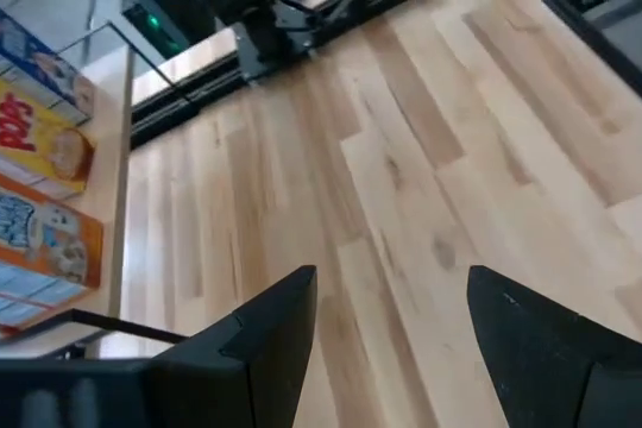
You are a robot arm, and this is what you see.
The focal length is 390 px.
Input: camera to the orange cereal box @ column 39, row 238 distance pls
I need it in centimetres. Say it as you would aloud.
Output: thirty centimetres
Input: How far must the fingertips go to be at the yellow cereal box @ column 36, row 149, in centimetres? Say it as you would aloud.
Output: forty-two centimetres
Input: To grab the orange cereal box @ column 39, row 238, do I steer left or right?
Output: left
